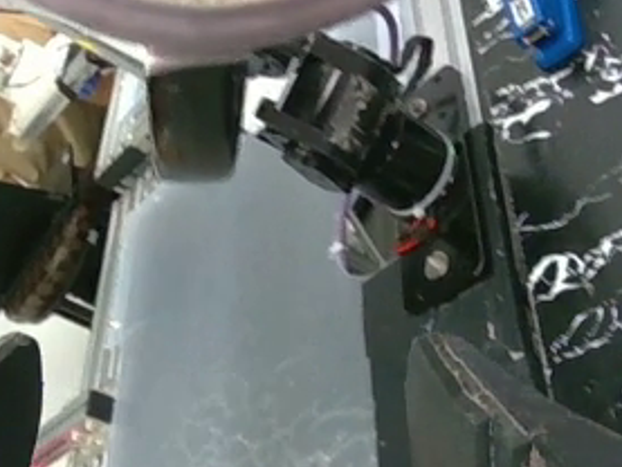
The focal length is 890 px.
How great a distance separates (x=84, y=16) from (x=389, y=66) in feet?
1.534

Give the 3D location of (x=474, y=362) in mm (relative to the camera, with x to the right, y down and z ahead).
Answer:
(23, 18, 125)

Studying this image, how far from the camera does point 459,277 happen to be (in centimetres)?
56.4

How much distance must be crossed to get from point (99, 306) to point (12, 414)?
37.34 inches

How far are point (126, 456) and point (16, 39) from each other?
0.915 metres

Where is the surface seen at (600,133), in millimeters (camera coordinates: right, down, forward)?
(169, -58, 526)

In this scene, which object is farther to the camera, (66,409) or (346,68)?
(66,409)

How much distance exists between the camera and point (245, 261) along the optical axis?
2.658 feet

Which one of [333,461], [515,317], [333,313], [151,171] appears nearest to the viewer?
[515,317]

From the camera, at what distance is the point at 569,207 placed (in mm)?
521

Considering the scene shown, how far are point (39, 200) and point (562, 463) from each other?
5.152ft

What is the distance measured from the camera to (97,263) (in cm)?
162.3

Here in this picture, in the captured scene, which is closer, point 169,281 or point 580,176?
point 580,176

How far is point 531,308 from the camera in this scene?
510mm

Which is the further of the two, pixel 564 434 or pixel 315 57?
pixel 315 57

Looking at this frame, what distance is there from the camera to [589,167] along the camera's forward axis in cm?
52.2

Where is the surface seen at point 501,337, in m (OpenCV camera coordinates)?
(0.111, 0.061, 0.521)

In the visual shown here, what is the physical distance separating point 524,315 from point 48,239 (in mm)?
1252

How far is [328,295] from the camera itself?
0.678 meters

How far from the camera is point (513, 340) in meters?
0.512

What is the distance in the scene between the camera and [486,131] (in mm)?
611

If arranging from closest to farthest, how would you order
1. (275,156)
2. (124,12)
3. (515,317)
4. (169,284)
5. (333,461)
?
(124,12), (515,317), (333,461), (275,156), (169,284)

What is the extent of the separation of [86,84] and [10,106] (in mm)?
188
